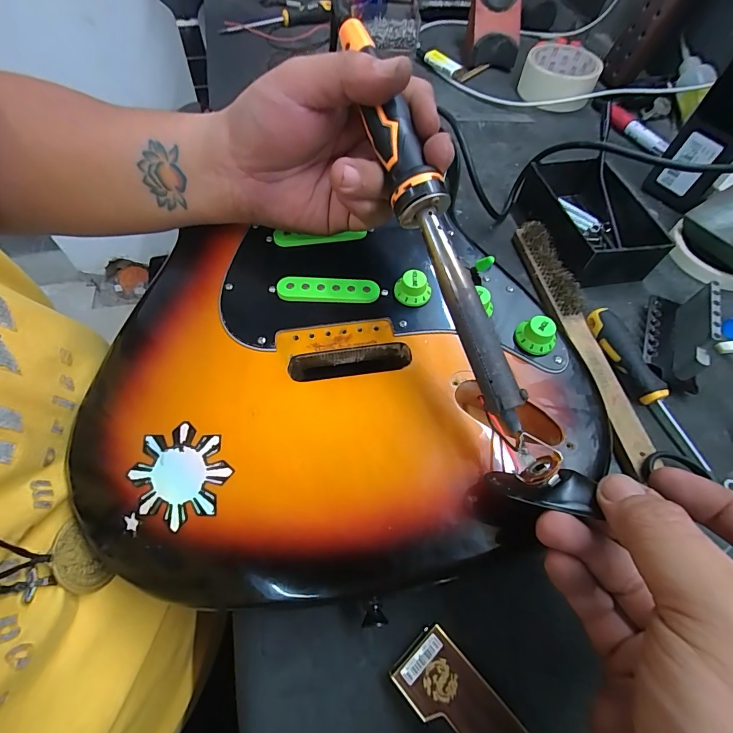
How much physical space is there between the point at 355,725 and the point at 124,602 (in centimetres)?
15.0

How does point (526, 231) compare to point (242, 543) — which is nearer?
point (242, 543)

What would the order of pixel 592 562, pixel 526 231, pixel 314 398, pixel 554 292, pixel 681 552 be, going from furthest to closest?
1. pixel 526 231
2. pixel 554 292
3. pixel 314 398
4. pixel 592 562
5. pixel 681 552

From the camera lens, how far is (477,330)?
19.0 cm

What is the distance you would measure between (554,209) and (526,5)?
51.6 centimetres

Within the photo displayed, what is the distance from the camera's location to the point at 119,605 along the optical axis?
0.232 metres

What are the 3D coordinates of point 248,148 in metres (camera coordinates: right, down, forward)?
(-0.070, -0.130, 0.232)

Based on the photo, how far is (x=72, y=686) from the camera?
200mm

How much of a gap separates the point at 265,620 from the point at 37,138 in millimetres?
352

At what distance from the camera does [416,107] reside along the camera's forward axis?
20.6 cm

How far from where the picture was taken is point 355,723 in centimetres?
19.4

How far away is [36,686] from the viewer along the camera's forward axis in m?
0.188

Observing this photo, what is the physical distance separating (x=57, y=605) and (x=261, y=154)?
27.2 cm

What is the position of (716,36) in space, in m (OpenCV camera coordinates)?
(0.414, -0.390, 0.461)

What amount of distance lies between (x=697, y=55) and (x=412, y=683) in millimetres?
713

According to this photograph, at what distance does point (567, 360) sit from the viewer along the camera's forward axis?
246 millimetres

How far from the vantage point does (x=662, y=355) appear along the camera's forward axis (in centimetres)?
29.3

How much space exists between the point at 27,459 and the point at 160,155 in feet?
0.645

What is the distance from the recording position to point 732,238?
33.3cm

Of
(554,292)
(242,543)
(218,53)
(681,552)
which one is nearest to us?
(681,552)

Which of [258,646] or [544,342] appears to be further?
[544,342]

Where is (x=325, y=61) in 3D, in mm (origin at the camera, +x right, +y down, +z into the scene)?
(-21, -155, 199)

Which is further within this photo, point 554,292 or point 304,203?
point 554,292
